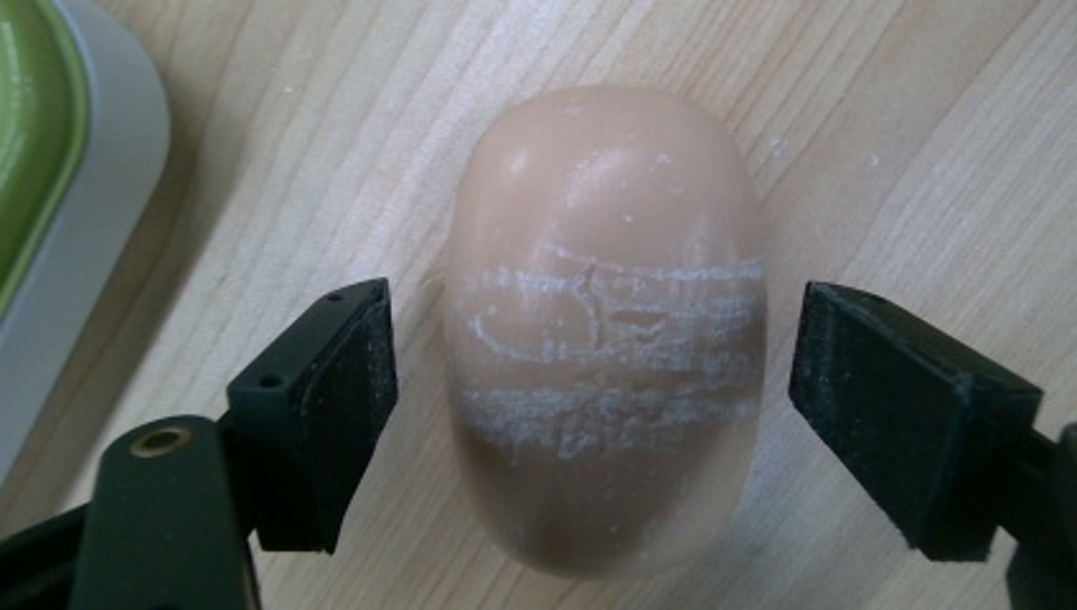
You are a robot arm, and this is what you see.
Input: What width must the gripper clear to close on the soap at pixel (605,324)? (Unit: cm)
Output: 4.8 centimetres.
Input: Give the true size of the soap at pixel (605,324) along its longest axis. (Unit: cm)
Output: 7.7 centimetres.
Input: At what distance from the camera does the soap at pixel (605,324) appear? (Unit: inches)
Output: 3.0 inches.
